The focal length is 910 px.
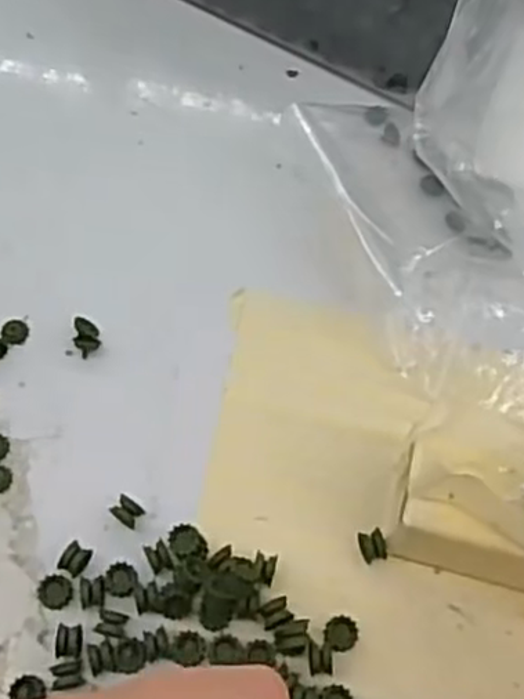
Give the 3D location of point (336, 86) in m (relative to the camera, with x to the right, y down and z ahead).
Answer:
(0.027, -0.096, 0.325)

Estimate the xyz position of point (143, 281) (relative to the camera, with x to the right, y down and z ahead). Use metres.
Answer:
(-0.038, -0.022, 0.293)

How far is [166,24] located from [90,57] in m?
0.032

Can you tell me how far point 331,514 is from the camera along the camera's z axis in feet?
0.850

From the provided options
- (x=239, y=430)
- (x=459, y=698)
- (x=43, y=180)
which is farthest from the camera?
(x=43, y=180)

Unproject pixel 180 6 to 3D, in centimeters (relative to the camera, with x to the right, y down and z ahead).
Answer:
(-3.1, -13.1, 34.2)

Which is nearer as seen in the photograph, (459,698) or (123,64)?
(459,698)

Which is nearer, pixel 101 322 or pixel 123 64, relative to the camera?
pixel 101 322

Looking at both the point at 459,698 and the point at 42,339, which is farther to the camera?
the point at 42,339

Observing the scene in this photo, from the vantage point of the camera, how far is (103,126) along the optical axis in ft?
1.042

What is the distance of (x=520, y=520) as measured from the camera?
0.746 feet

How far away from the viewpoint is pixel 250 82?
0.329 metres

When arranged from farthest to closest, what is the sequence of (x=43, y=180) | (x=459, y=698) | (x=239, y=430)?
1. (x=43, y=180)
2. (x=239, y=430)
3. (x=459, y=698)

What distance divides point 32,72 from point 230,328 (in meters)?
0.127

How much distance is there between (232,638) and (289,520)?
35mm

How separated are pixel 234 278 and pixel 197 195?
3.6 centimetres

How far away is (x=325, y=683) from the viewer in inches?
9.46

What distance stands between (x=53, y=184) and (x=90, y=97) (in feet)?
0.129

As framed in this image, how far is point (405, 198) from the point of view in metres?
0.306

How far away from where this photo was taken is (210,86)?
0.328 m

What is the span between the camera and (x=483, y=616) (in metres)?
0.251

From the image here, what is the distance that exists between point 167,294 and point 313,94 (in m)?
0.095

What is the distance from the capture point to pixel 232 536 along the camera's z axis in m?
0.257
